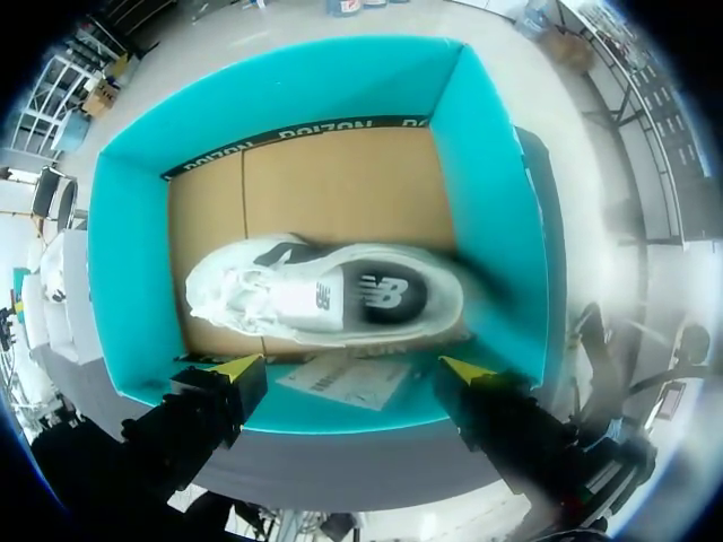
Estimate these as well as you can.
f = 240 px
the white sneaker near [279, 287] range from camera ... 0.188 metres
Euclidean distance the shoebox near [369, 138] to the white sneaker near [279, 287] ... 0.212 metres
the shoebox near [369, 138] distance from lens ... 0.265 metres
